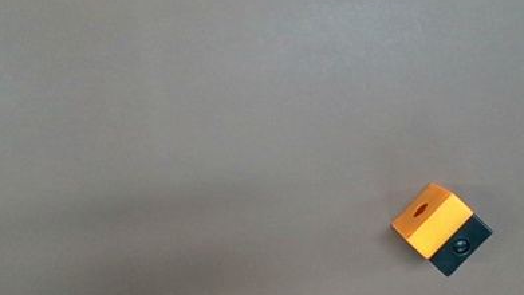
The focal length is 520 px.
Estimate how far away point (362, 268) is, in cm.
64.3
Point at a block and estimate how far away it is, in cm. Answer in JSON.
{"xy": [438, 225], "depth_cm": 55.6}
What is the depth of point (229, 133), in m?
0.618
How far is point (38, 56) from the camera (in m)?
0.607
